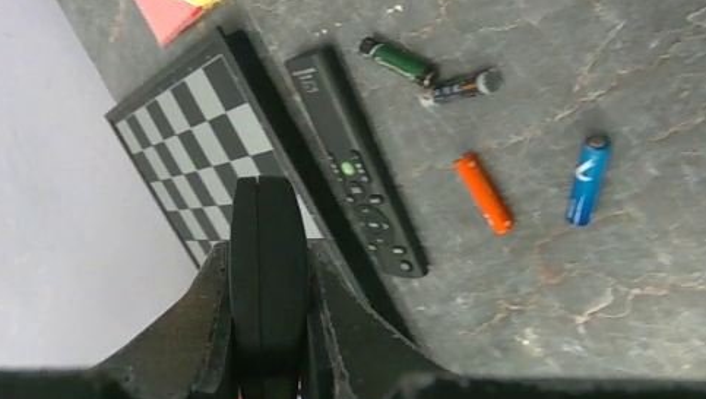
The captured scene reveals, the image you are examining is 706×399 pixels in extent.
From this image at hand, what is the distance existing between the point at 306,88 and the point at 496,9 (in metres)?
0.13

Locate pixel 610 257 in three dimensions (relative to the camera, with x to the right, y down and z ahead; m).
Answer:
(0.113, 0.026, 0.296)

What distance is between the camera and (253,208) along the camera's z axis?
12.0 centimetres

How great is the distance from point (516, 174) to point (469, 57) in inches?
2.38

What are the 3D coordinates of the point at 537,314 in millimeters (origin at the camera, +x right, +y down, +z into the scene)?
(97, 62, 353)

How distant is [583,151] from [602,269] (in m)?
0.07

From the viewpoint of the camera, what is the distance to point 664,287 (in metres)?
0.28

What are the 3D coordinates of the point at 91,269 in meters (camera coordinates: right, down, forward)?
(-0.312, 0.084, 0.724)

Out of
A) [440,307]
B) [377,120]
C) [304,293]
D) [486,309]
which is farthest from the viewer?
[440,307]

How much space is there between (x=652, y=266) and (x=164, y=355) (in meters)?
0.25

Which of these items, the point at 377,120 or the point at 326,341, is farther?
the point at 377,120

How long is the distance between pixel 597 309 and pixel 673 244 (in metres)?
0.06

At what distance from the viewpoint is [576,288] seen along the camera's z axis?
12.68 inches

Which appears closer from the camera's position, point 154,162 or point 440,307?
point 440,307

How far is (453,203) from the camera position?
0.35 m

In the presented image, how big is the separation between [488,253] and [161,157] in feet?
1.15

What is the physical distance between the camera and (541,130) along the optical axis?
0.28 meters

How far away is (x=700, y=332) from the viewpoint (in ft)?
0.93

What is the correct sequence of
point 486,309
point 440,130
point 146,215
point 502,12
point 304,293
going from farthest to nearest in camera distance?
point 146,215 > point 486,309 > point 440,130 > point 502,12 > point 304,293

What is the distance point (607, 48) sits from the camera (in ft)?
0.79

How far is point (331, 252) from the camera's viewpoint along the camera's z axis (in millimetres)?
439

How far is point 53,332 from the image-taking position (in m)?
0.70

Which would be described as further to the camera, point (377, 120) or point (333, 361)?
point (377, 120)
